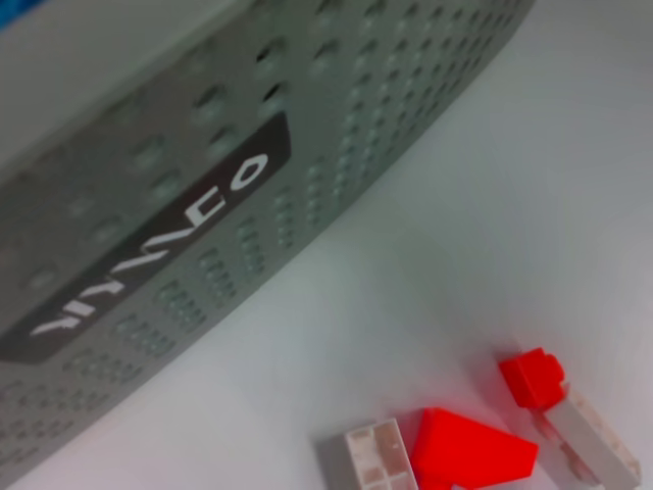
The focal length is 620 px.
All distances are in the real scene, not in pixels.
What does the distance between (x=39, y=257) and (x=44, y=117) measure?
3.4cm

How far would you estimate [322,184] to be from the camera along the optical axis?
148mm

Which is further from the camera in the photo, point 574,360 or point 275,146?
point 574,360

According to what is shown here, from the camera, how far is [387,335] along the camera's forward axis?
0.657 feet

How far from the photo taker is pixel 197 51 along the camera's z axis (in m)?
0.066

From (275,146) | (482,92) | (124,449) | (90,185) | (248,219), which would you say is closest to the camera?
(90,185)

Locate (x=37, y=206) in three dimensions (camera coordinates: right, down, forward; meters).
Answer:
(-0.030, -0.005, 0.068)

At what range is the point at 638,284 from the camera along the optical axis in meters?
0.208

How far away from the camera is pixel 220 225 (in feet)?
0.380

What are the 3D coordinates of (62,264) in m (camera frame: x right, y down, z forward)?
(-0.034, 0.002, 0.083)

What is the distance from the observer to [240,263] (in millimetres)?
148

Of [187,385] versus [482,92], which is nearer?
[187,385]

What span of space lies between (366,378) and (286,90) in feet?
0.412

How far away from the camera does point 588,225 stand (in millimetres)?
212

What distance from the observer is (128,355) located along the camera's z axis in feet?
0.462

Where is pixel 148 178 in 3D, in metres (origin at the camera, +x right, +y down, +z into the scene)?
(-0.022, -0.009, 0.081)

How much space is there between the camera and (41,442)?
5.80 inches

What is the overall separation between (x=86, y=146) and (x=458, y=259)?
6.29 inches

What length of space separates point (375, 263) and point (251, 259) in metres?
0.065

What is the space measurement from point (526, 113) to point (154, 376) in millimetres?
155

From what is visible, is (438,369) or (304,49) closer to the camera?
(304,49)

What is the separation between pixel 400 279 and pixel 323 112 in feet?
0.342

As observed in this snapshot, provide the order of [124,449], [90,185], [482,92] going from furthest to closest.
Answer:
1. [482,92]
2. [124,449]
3. [90,185]
